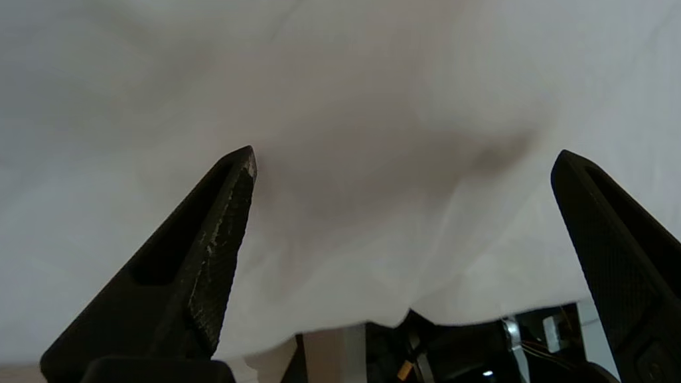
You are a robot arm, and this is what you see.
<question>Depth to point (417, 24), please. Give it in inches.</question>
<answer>approx. 4.4in</answer>
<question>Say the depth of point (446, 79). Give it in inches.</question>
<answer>approx. 4.9in</answer>
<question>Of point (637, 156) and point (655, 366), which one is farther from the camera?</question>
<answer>point (637, 156)</answer>
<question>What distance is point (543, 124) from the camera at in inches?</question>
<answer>approx. 5.8in</answer>
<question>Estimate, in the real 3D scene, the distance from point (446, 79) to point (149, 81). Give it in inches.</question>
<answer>approx. 3.2in</answer>
